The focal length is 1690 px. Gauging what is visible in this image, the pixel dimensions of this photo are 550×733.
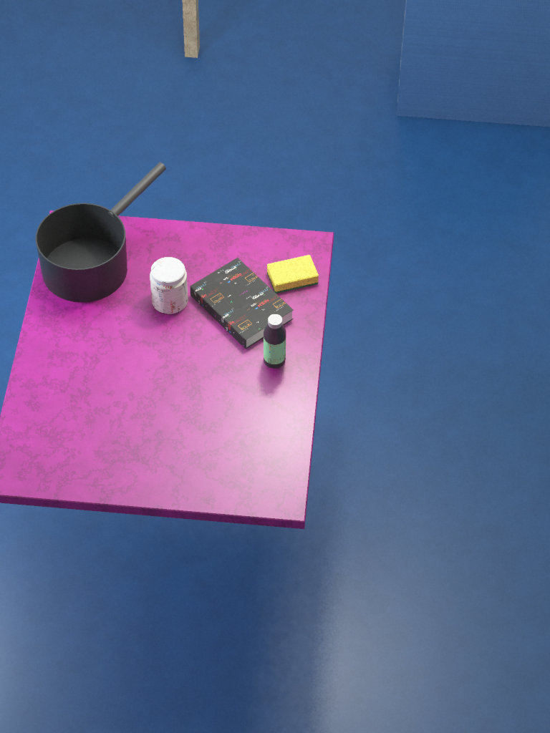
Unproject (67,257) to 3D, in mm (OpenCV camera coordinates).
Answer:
(-474, -250, 3860)

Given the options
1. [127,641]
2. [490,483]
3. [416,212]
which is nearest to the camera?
[127,641]

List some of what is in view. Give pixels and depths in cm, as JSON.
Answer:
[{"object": "sponge", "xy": [292, 274], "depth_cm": 379.8}, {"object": "pot", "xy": [87, 247], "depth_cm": 387.9}]

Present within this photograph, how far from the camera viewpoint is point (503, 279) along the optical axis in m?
4.770

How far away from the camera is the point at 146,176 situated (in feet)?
12.586

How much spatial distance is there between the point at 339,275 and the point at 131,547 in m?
1.053

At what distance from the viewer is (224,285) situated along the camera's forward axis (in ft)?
12.380

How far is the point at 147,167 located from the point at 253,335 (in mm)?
1476

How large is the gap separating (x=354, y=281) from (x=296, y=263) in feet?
3.139

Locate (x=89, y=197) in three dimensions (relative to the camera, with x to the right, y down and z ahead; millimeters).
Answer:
(-545, -497, 4951)

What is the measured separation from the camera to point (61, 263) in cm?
384.9

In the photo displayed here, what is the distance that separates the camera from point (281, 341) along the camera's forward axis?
11.834ft

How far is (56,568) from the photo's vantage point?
417.7 cm

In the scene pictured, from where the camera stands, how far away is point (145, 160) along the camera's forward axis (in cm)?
504.5

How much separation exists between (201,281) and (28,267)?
1.138 meters

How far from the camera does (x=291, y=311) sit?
12.239 feet

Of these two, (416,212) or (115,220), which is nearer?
(115,220)

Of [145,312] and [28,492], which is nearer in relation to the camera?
[28,492]
